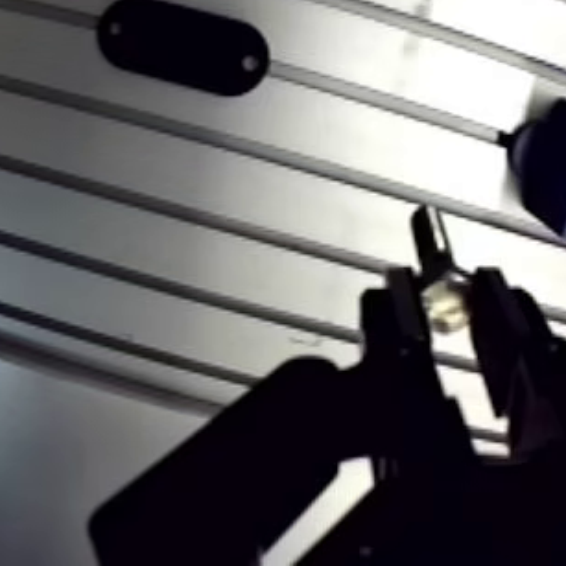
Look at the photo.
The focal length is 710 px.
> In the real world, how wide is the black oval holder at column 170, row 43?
4.4 cm.
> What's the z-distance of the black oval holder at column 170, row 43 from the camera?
39.2 cm.
